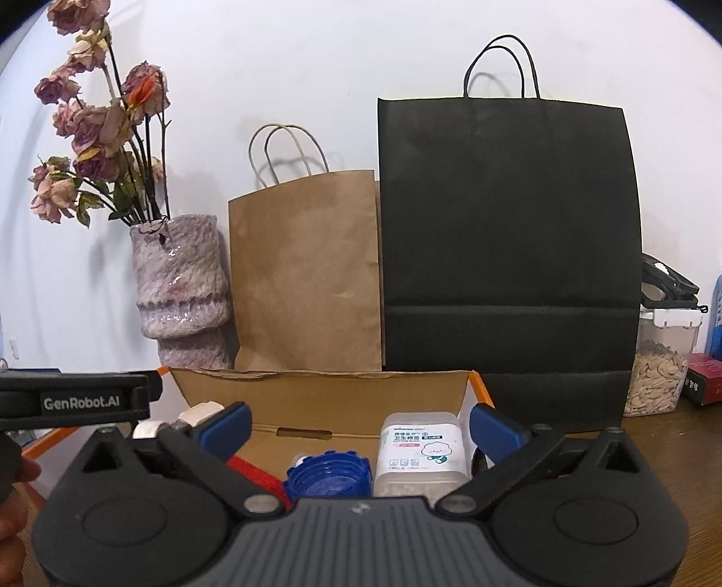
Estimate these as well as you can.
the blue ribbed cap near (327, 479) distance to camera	18.9 cm
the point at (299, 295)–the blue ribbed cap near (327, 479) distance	21.9 cm
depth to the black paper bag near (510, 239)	26.2 cm
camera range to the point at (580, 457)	7.3 cm
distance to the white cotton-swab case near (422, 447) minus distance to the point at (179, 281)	-13.1 cm
